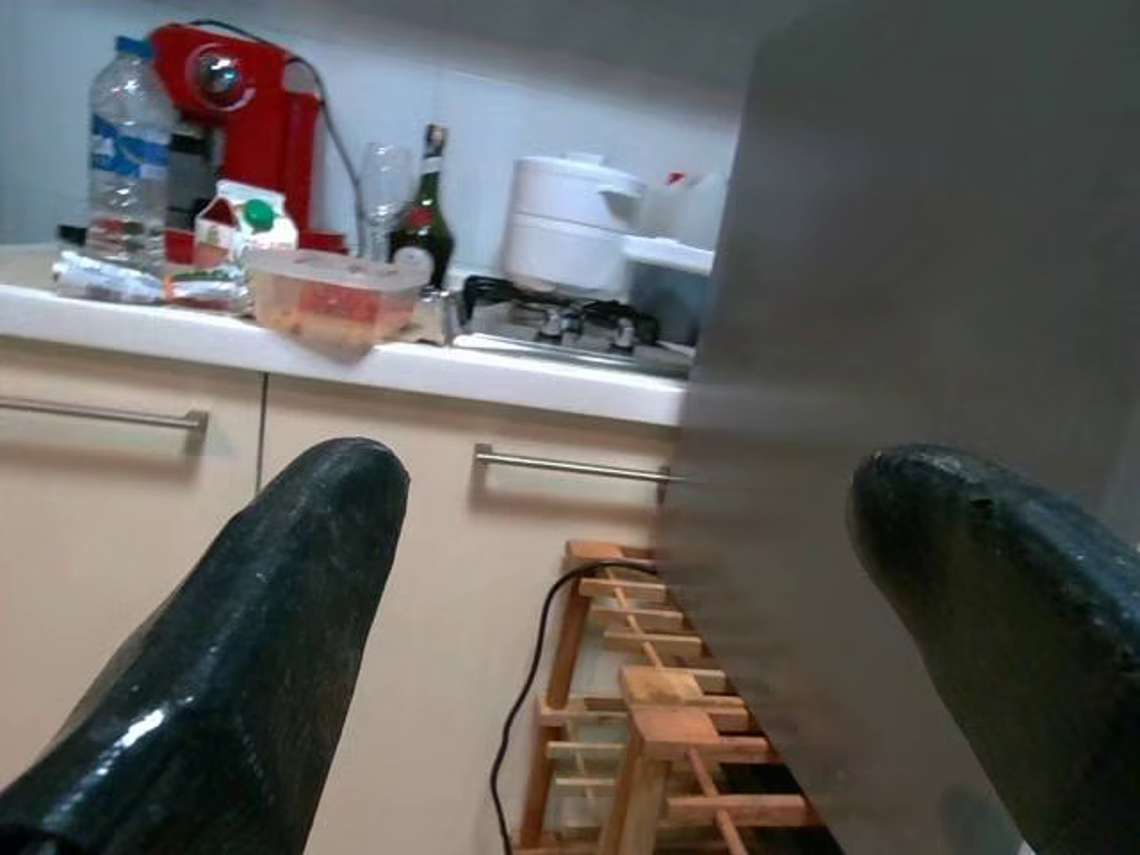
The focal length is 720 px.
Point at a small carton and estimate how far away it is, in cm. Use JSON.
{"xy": [246, 214], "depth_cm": 66.5}
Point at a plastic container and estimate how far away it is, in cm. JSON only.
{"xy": [132, 114], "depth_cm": 62.6}
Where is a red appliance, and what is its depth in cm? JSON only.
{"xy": [239, 111], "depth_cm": 85.2}
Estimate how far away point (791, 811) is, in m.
0.389
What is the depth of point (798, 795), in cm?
41.7
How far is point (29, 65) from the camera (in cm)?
96.8
